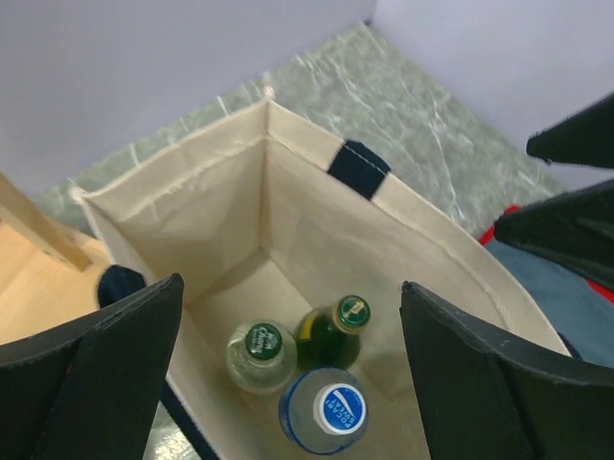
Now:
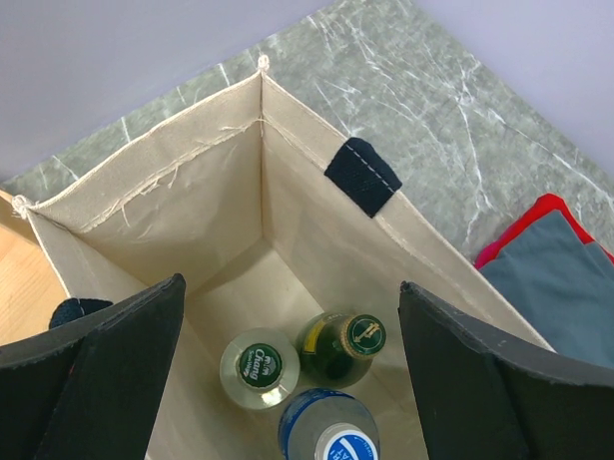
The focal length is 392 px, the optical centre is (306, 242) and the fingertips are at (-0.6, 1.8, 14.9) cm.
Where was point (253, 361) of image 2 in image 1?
[258, 337]
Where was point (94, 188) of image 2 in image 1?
[133, 184]
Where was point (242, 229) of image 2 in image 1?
[244, 236]
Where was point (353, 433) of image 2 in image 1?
[344, 386]
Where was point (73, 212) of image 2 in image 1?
[115, 203]
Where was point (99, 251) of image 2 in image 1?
[128, 241]
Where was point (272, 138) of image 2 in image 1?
[276, 151]
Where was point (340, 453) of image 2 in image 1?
[334, 402]
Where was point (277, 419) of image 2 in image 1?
[277, 398]
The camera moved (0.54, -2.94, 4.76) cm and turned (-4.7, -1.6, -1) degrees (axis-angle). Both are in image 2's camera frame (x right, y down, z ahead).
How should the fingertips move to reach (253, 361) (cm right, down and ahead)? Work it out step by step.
In image 1: (258, 337)
Lens distortion: small
Without the rotation = (258, 337) rotated by (4.7, 1.6, 1) degrees = (268, 303)
Shift in y = 303 − 361 = -58 px
Pixels from centre = 303 − 242 = 61 px
Depth = (focal length × move down − pixels from centre × move ahead) ÷ shift = (392 × (-2.94) − 61 × 4.76) ÷ (-58) = (-1152.48 − 290.36) ÷ (-58) = -1442.84 ÷ (-58) = 24.9 cm
Right of the camera = (x − centre x) × depth ÷ focal length = (253 − 306) × 24.9 ÷ 392 = -3.4 cm
Down from the camera = (y − centre y) × depth ÷ focal length = (361 − 242) × 24.9 ÷ 392 = 7.6 cm
From the fingertips = (right, down, depth) − fingertips = (-3.4, 7.6, 24.9) − (-0.6, 1.8, 14.9) = (-2.8, 5.8, 10.0) cm
Between the fingers? no
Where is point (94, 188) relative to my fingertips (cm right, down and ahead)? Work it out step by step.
In image 1: (133, 184)
Lens distortion: small
Without the rotation = (133, 184) rotated by (4.7, 1.6, 1) degrees = (145, 149)
Shift in x = 145 − 94 = 51 px
Pixels from centre = 145 − 306 = -161 px
Depth = (focal length × move right − pixels from centre × move ahead) ÷ shift = (392 × 0.54 − (-161) × 4.76) ÷ 51 = (211.68 − (-766.36)) ÷ 51 = 978.04 ÷ 51 = 19.2 cm
Right of the camera = (x − centre x) × depth ÷ focal length = (94 − 306) × 19.2 ÷ 392 = -10.4 cm
Down from the camera = (y − centre y) × depth ÷ focal length = (188 − 242) × 19.2 ÷ 392 = -2.6 cm
From the fingertips = (right, down, depth) − fingertips = (-10.4, -2.6, 19.2) − (-0.6, 1.8, 14.9) = (-9.8, -4.4, 4.3) cm
Between the fingers? no
